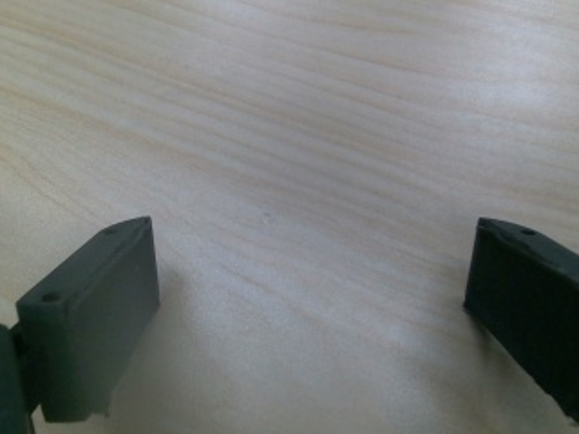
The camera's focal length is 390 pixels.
Query: What's the distance from my viewpoint to the surface at 322,208 in centimeters?
Result: 11.5 cm.
Query: Does the bare table near 275,109 fall at a range of less than 30 cm from the camera?
Result: Yes.
Query: What's the 3D distance the surface at 485,37 to the bare table near 275,109 in centimeters?
Result: 8.9 cm.
Query: depth from camera for the surface at 485,37
(Unit: centimeters)
Result: 15.2 cm.
Query: Say the depth of the surface at 312,138. (Unit: centimeters)
Result: 12.7 cm.
Query: Straight-line distance, the surface at 322,208 to the surface at 453,127 in centimeters?
Result: 5.4 cm.
Query: How much greater is the camera distance to the surface at 453,127 than to the surface at 268,295 in centimeters?
Result: 2.9 cm.
